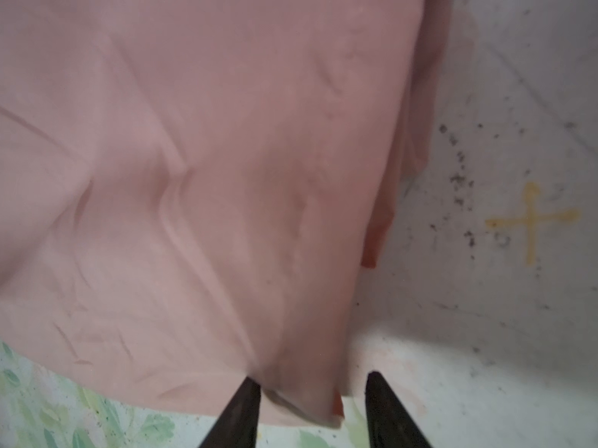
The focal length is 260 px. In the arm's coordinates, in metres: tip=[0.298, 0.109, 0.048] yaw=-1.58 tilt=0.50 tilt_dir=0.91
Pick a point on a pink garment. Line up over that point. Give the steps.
Pink garment: pixel (179, 152)
Going straight down, the gripper lands at: (338, 339)
Error right in the picture ≈ -0.063 m
Error up in the picture ≈ 0.081 m
Picture right, in the arm's axes = (cos(yaw), sin(yaw)) = (cos(-1.58), sin(-1.58)) = (-0.009, -1.000)
Picture up, in the arm's axes = (-sin(yaw), cos(yaw)) = (1.000, -0.009)
Move = error right × picture right + error up × picture up = -0.063 × (-0.009, -1.000) + 0.081 × (1.000, -0.009) = (0.082, 0.062) m
New position = tip + move = (0.298, 0.109) + (0.082, 0.062) = (0.380, 0.171) m
Length of the move = √(0.082² + 0.062²) = 0.103 m
Lined up already (within 0.02 m)? 0.103 ≥ 0.02, so no
